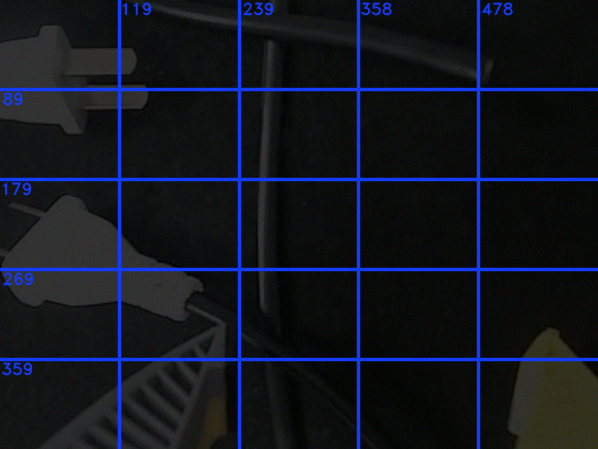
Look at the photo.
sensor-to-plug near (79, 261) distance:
14 cm
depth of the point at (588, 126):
13 cm
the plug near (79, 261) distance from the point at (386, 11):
8 cm
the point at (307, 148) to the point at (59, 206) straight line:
6 cm
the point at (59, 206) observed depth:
15 cm
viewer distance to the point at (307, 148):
15 cm
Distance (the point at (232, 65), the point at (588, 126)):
7 cm
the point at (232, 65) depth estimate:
15 cm
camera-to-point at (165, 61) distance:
15 cm
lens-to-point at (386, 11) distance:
14 cm
